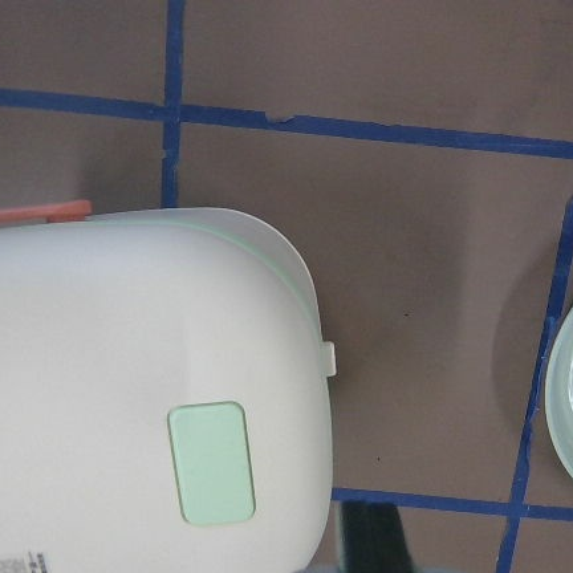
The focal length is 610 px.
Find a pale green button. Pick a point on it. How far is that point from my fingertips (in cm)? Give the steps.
Where the fingertips would meet: pixel (367, 544), depth ≈ 16.0 cm
Pale green button: pixel (207, 431), depth ≈ 20.8 cm
Ahead = object depth - fingertip depth = 20.8 - 16.0 = 4.8 cm
Right of the fingertips ≈ -5.1 cm
Down from the fingertips ≈ -2.0 cm
Distance = √(ahead² + right² + down²) = √(4.8² + (-5.1)² + (-2.0)²) = 7.3 cm
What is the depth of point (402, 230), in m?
0.376
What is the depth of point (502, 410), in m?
0.404
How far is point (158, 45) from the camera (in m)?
0.351
